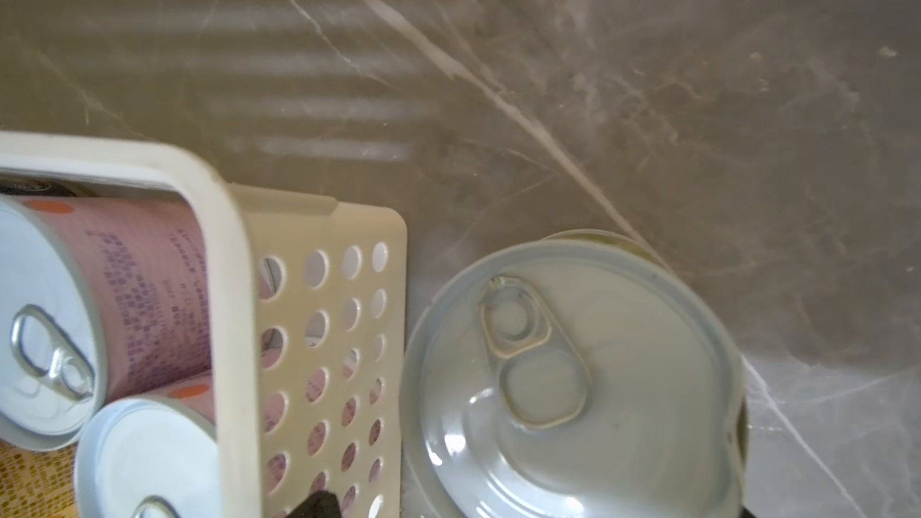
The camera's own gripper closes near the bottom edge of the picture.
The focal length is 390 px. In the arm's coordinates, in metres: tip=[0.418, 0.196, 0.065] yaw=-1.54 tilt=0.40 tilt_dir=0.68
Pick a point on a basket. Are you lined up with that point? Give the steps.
Basket: pixel (327, 248)
Where the gripper would land: (515, 514)
Offset right in the picture ≈ -0.053 m
Offset up in the picture ≈ 0.060 m
Picture right, in the arm's axes = (cos(yaw), sin(yaw)) = (cos(-1.54), sin(-1.54)) = (0.031, -1.000)
Picture up, in the arm's axes = (-sin(yaw), cos(yaw)) = (1.000, 0.031)
Move = offset right * picture right + offset up * picture up = -0.053 * (0.031, -1.000) + 0.060 * (1.000, 0.031) = (0.058, 0.055) m
Goal = tip + move = (0.418, 0.196) + (0.058, 0.055) = (0.476, 0.251) m
Length of the move = sqrt(0.058^2 + 0.055^2) = 0.080 m
Lined up (within 0.02 m)? 0.080 >= 0.02, so no
